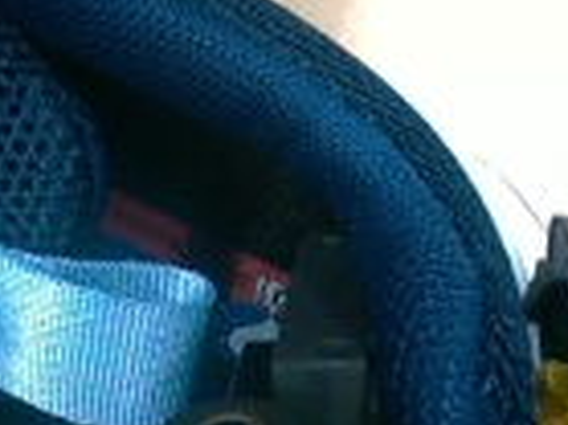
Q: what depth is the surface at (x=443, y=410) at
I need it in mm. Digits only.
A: 79
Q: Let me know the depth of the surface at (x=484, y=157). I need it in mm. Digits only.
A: 177
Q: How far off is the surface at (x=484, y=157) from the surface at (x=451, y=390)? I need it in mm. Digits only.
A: 104
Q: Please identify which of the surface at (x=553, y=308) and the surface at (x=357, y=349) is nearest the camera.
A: surface at (x=357, y=349)
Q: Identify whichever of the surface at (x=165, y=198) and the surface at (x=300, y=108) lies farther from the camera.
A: surface at (x=165, y=198)
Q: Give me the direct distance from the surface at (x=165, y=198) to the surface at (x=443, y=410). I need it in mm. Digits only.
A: 55
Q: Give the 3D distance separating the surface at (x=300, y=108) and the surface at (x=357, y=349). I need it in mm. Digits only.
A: 26
